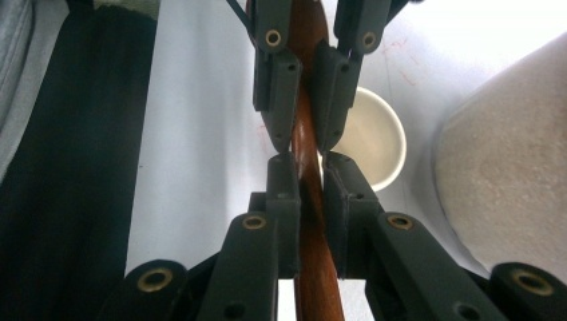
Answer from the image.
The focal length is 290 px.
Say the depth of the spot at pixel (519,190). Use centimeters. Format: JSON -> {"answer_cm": 15.5}
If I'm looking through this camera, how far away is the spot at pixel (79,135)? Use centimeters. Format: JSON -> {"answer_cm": 26.4}
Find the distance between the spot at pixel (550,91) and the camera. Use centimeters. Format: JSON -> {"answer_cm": 14.4}
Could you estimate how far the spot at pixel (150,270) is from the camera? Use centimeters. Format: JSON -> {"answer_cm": 5.9}
